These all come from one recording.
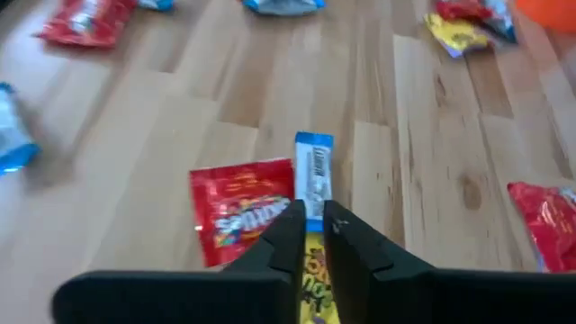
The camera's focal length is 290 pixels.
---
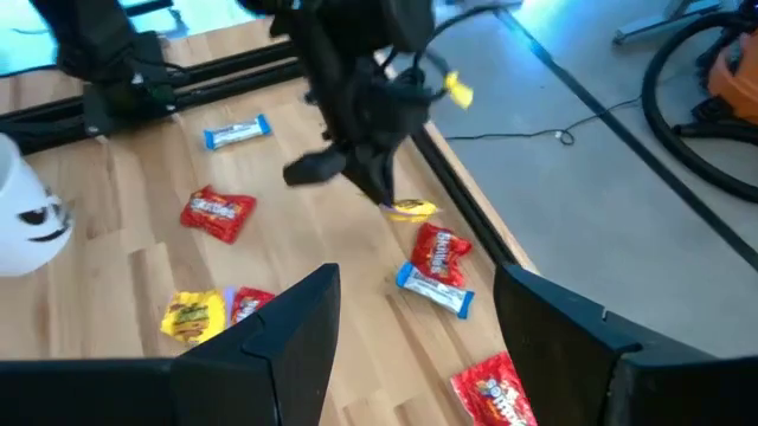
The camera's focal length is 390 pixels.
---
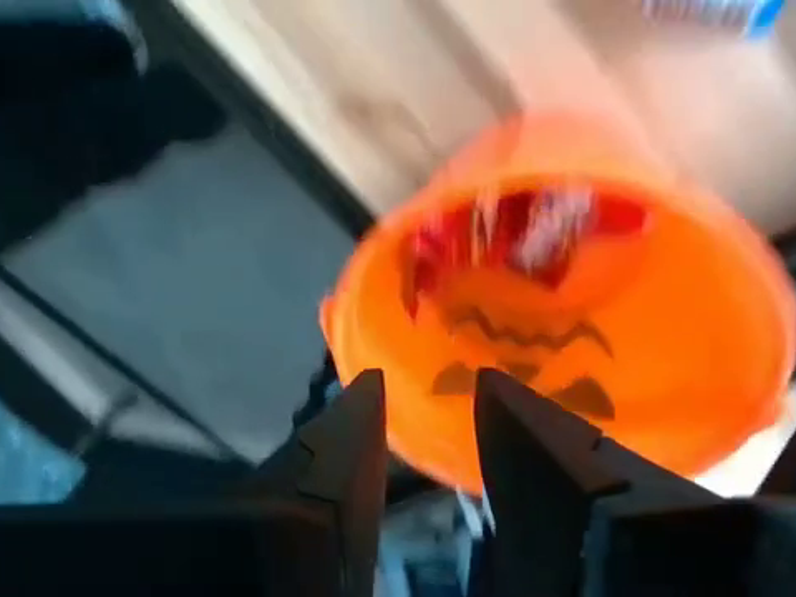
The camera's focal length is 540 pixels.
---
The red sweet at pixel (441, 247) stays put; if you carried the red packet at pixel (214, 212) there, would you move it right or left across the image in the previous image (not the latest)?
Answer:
Right.
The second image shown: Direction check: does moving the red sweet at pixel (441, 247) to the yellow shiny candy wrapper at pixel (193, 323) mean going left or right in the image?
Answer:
Left.
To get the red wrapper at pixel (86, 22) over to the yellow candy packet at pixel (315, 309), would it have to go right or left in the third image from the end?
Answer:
Right.
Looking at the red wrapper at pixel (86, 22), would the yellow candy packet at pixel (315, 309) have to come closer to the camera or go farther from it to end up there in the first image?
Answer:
Farther.
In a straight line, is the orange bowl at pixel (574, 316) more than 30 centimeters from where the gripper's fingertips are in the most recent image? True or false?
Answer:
False.
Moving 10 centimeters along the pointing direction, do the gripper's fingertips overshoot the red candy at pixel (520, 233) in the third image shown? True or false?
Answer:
False.
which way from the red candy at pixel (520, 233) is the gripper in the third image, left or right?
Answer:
Left.
